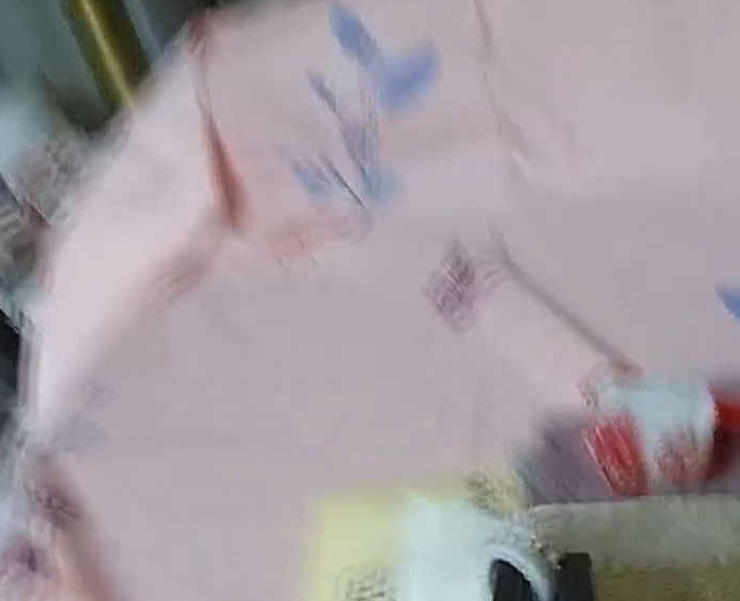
Please report the distance between the lens and the spot at (470,577). Report lengths in inches. Around 7.6 inches.
Need depth of the spot at (380,254) from the camera. Report lengths in inches. Around 18.9 inches.
The spot at (426,275) is how far from the camera, in inches? Around 17.2 inches.
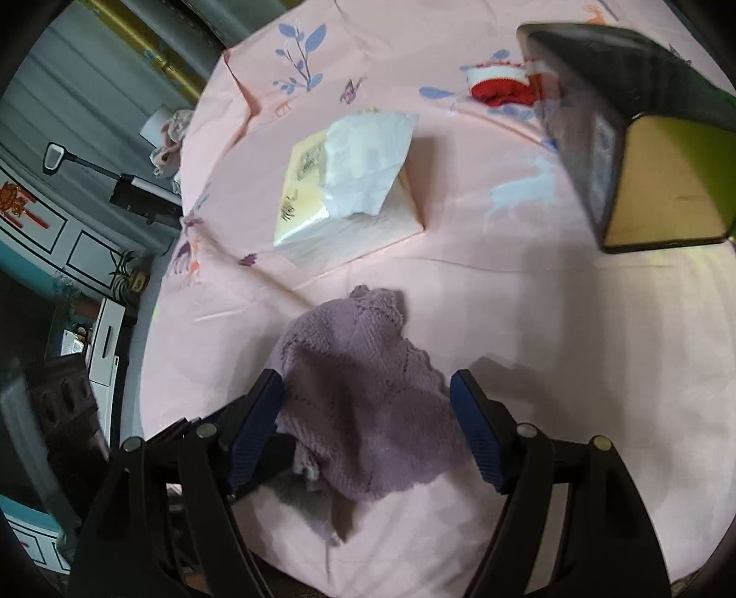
Please report the distance between the lens and the spot at (503,218). Report lengths in inches. Around 6.0 inches.
Need depth of the spot at (147,303) from the camera. Report lengths in inches. Around 62.9 inches.
The spot at (447,395) is how far from the camera, in inches? Around 5.1 inches.
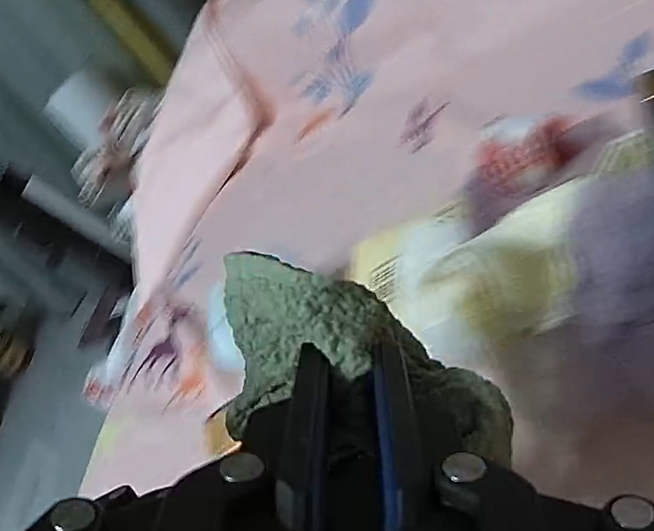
Please report the distance between the lens and the spot at (453,461). Report lengths in inches. Around 3.2 inches.
Need depth of the spot at (263,510) from the camera. Report lengths in inches. Around 3.0 inches.
The spot at (449,502) is how far from the camera, in inches? Around 2.9 inches.
